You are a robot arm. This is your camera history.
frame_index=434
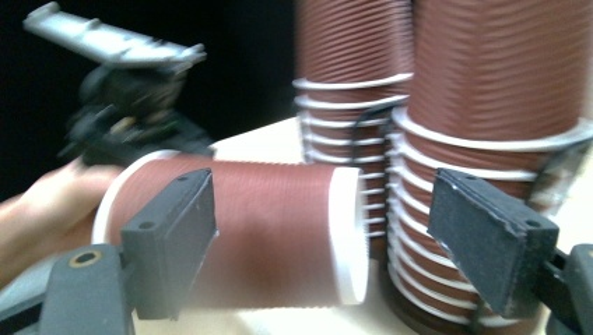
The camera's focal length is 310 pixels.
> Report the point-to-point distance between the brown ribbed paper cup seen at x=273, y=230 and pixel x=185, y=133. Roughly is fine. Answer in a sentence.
The brown ribbed paper cup seen at x=273, y=230 and pixel x=185, y=133 sit about 137mm from each other.
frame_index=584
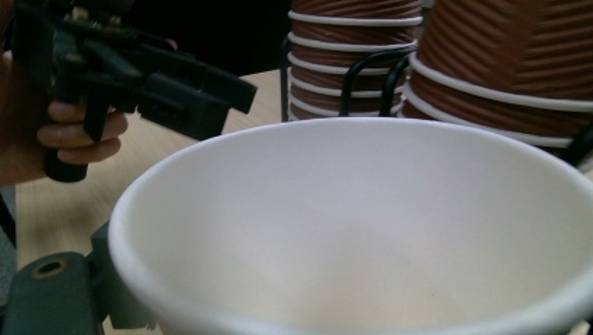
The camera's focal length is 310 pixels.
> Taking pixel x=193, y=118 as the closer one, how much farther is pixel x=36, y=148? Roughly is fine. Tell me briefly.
Along the optical axis, pixel x=36, y=148 lies beyond pixel x=193, y=118 by 52mm.
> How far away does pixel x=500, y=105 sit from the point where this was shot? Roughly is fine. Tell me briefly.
The depth of pixel x=500, y=105 is 112mm.
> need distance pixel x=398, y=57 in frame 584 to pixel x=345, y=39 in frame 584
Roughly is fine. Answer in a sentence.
Measured point to point, pixel x=398, y=57 in frame 584 and pixel x=345, y=39 in frame 584 are 32mm apart.
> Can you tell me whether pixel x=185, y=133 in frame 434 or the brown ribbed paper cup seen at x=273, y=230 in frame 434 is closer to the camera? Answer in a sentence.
Comparing how far pixel x=185, y=133 in frame 434 and the brown ribbed paper cup seen at x=273, y=230 in frame 434 are from the camera, the nearer is the brown ribbed paper cup seen at x=273, y=230 in frame 434.
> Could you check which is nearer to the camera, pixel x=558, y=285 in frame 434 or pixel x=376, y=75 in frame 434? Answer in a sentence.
The nearer to the camera, of pixel x=558, y=285 in frame 434 and pixel x=376, y=75 in frame 434, is pixel x=558, y=285 in frame 434.
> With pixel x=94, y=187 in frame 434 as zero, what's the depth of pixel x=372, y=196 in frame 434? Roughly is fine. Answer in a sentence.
The depth of pixel x=372, y=196 in frame 434 exceeds that of pixel x=94, y=187 in frame 434 by 68mm.
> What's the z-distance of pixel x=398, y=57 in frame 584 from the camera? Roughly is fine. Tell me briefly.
Pixel x=398, y=57 in frame 584 lies at roughly 176mm from the camera.
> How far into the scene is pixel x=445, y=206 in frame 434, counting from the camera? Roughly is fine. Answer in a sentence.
The z-distance from the camera to pixel x=445, y=206 in frame 434 is 92mm.
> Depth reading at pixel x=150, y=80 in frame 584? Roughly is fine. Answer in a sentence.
The photo places pixel x=150, y=80 in frame 584 at a depth of 143mm.
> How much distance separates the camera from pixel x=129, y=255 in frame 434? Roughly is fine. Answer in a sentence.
Seen from the camera, pixel x=129, y=255 in frame 434 lies at a depth of 65mm.
